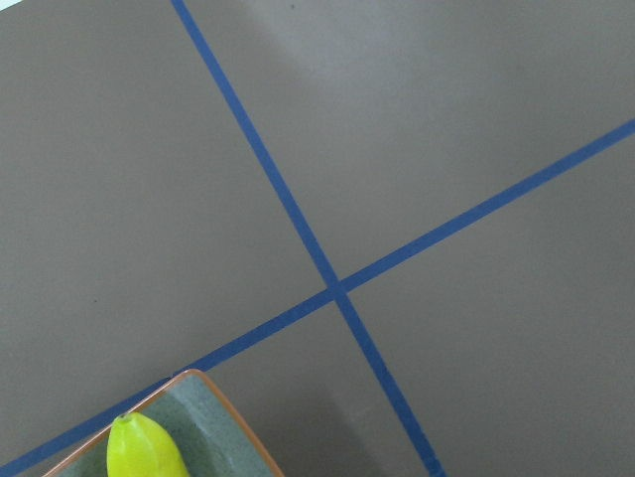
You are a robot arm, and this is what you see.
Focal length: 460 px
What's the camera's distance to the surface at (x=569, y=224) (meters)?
0.350 m.
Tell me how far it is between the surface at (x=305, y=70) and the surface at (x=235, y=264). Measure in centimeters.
18.4 cm.
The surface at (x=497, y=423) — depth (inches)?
12.3 in.
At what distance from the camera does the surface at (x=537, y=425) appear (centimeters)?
31.1 cm.
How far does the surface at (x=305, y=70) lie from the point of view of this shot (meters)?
0.406 m.
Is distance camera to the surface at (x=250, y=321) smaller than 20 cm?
No.
